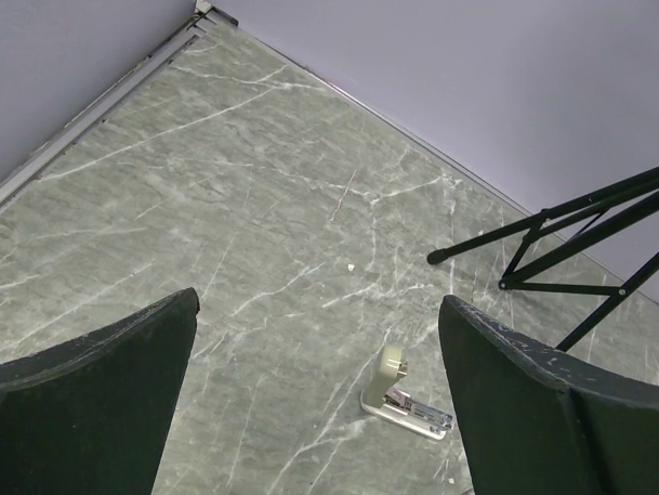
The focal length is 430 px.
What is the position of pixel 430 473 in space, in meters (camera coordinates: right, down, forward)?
(0.105, 0.237, 0.437)

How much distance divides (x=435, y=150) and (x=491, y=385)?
64.7 centimetres

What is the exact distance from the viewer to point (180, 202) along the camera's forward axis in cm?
46.3

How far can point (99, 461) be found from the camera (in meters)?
0.088

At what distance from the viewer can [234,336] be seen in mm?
419

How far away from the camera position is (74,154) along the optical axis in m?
0.437

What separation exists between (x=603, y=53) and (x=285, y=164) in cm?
42.8

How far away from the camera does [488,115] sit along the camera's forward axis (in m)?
0.639

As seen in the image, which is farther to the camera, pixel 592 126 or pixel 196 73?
pixel 592 126

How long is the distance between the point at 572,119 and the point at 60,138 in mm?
655

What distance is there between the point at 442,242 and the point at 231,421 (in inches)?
14.83

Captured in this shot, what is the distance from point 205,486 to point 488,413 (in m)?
0.328

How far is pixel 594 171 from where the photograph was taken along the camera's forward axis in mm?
649

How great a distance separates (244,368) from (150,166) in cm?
24.4

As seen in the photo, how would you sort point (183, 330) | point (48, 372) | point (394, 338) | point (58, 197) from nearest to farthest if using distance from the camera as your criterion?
point (48, 372) → point (183, 330) → point (58, 197) → point (394, 338)

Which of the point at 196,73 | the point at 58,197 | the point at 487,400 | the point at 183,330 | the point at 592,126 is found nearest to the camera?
the point at 487,400

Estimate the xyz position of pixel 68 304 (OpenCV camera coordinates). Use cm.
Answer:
(-22.9, 5.0, 37.0)

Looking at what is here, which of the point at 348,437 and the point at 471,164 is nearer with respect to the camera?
the point at 348,437

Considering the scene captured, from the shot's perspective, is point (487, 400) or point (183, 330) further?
point (183, 330)

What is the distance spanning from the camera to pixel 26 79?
1.254 feet

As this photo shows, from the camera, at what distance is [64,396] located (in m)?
0.077

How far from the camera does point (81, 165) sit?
1.428ft

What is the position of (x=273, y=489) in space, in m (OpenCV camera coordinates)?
(-0.050, 0.213, 0.369)
